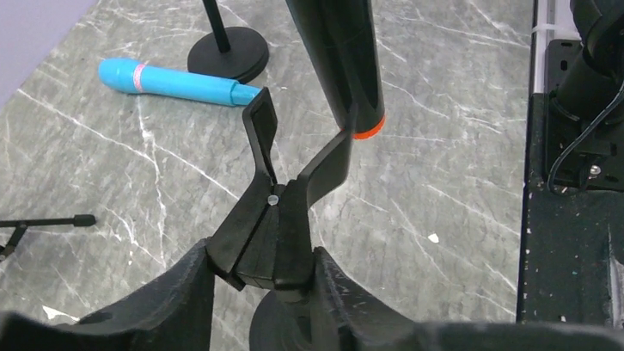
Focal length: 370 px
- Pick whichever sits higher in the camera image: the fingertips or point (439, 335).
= the fingertips
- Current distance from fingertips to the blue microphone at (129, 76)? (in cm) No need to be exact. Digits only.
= 44
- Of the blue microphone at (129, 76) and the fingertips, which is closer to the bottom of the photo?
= the fingertips
